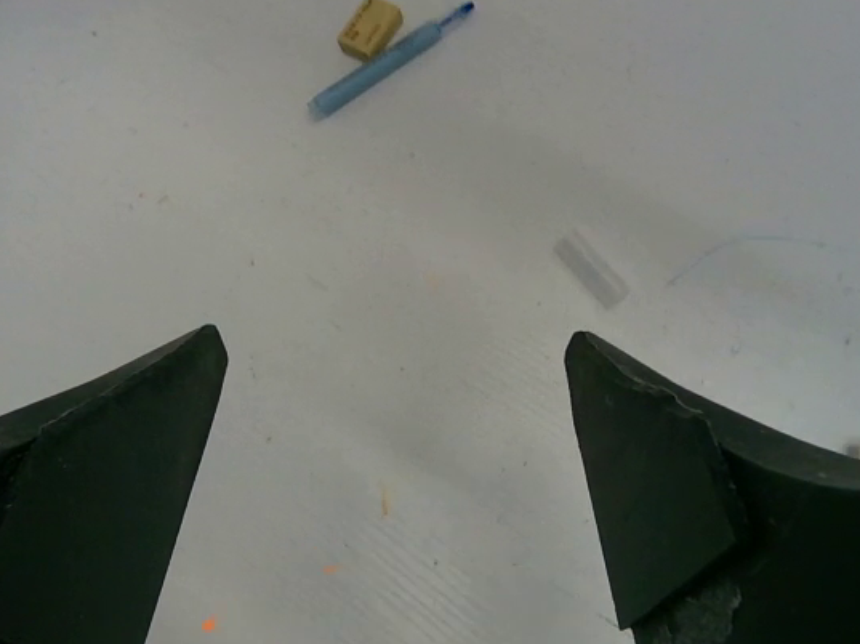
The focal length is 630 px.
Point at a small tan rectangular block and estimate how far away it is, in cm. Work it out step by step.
Pixel: (375, 23)
Edge pixels: (352, 55), (390, 2)
Apparent size = √((390 - 352)² + (55 - 2)²) = 65 px
Real size ≈ 3.6 cm
Distance from the camera = focal length × real size / apparent size = 630 × 3.6 / 65 = 34.9 cm
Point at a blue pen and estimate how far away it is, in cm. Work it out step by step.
Pixel: (428, 34)
Edge pixels: (311, 112), (473, 5)
Apparent size = √((473 - 311)² + (112 - 5)²) = 194 px
Real size ≈ 10.5 cm
Distance from the camera = focal length × real size / apparent size = 630 × 10.5 / 194 = 34.1 cm
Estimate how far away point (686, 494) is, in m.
0.087
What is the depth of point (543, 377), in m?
0.288
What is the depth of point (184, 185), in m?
0.342
